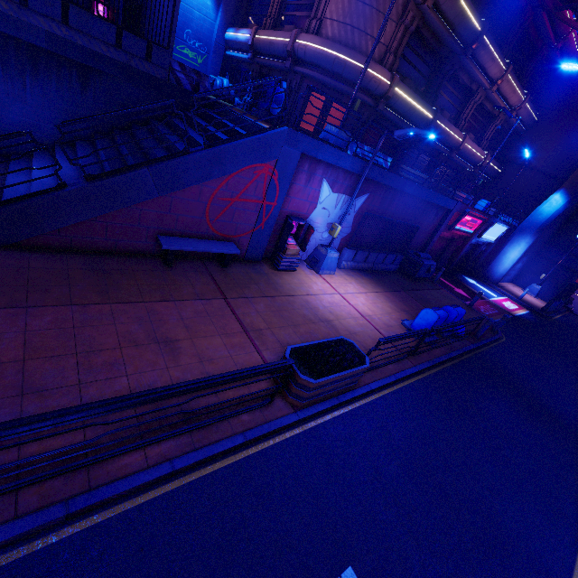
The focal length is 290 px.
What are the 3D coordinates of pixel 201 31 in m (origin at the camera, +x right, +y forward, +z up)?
(-6.43, 21.31, 19.01)

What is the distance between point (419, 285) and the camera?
16.4 m

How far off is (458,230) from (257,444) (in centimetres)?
1925

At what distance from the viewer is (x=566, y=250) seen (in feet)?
86.2

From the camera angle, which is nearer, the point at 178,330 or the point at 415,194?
the point at 178,330

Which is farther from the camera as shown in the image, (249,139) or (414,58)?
(414,58)

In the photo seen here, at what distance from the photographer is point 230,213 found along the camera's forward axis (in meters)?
9.42

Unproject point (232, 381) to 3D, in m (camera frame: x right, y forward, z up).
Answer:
(-0.91, 4.66, -1.49)

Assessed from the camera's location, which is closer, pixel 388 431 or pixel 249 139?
pixel 388 431

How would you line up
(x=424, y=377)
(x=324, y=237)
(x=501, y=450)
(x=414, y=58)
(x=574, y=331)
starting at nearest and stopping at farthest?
(x=501, y=450) < (x=424, y=377) < (x=324, y=237) < (x=414, y=58) < (x=574, y=331)

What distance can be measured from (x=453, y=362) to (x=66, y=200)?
511 inches

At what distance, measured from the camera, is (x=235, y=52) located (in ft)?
69.9

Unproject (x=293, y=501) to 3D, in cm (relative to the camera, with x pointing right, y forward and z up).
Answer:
(7, 471, -346)

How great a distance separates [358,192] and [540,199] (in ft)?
84.9

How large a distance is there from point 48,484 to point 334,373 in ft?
15.9

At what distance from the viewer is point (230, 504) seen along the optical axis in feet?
14.3

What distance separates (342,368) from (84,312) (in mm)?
5648

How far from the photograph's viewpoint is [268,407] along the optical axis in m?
5.80

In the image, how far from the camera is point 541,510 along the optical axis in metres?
6.48

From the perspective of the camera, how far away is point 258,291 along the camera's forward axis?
30.8ft

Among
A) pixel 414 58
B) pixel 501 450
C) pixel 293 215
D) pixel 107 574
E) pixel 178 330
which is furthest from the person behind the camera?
pixel 414 58

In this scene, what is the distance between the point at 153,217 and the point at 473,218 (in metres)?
19.1

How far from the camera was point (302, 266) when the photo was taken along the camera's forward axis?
1238 cm
